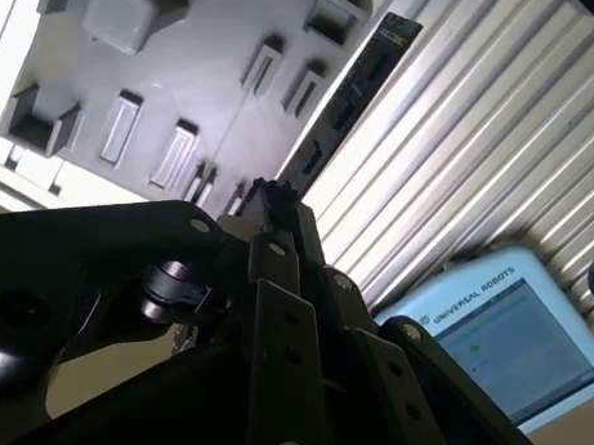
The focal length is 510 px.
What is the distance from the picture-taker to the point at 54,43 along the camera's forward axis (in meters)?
0.364

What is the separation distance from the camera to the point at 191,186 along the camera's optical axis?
0.406 metres

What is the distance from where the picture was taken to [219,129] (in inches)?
15.67

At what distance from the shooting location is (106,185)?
422 mm

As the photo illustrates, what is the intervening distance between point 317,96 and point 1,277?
32.8 cm

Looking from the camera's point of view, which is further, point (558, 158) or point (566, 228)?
point (566, 228)

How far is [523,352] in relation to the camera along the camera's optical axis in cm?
48.3

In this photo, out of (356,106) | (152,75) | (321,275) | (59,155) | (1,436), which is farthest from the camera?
(59,155)

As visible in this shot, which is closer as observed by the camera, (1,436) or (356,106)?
(1,436)

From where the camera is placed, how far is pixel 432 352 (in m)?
0.109

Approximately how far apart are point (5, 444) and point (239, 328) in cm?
4.1

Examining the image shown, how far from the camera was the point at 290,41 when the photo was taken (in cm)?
37.4

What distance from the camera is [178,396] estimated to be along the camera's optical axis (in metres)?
0.074

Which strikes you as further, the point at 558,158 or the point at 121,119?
the point at 558,158

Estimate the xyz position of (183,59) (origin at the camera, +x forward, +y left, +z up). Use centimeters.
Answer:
(37.4, 8.4, 11.9)

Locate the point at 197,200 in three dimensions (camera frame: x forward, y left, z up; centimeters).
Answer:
(41.8, 8.2, 1.8)

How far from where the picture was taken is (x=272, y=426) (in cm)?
6.5

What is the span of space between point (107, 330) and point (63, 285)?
0.026 meters

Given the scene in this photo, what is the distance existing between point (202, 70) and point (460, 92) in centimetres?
19.7

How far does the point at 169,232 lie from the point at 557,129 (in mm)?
402

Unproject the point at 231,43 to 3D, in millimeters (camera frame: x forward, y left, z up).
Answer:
(372, 48, 130)

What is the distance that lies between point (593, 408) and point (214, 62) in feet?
4.592

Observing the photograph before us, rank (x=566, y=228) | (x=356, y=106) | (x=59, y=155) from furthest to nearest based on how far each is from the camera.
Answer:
(x=566, y=228), (x=59, y=155), (x=356, y=106)
